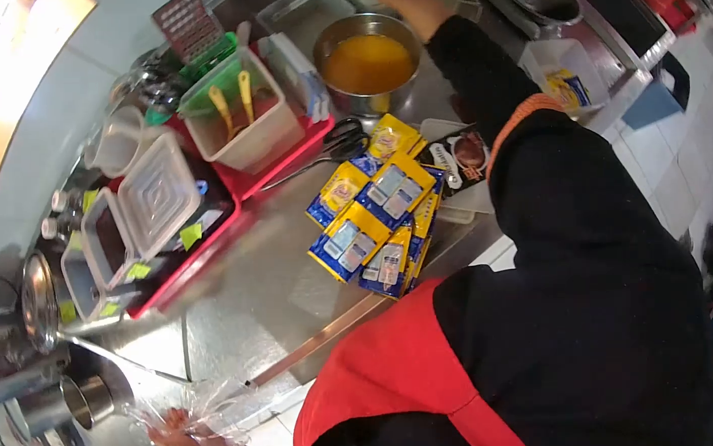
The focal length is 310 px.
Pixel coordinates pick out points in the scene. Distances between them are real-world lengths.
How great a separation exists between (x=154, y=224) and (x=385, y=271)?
0.35m

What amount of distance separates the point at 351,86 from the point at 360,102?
50 millimetres

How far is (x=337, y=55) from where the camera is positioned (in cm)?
51.0

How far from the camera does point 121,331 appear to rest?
55.3 centimetres

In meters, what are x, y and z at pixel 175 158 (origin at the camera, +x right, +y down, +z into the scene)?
(-0.252, -0.093, 0.377)

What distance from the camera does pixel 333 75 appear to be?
519mm

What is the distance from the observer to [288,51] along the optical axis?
0.40 meters

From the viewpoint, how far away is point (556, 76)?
452 mm

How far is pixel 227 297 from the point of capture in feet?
1.74

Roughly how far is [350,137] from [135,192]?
35.7 centimetres

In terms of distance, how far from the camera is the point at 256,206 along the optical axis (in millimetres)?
553

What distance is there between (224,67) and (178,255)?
1.080ft

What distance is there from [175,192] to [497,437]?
43.9cm

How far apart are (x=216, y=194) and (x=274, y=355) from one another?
0.992ft

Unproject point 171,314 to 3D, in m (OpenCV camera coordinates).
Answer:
(-0.379, 0.183, 0.537)

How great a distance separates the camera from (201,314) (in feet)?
1.73

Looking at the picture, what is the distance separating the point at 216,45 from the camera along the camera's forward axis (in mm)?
430

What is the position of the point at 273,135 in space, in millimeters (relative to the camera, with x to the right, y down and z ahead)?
(-124, -132, 447)
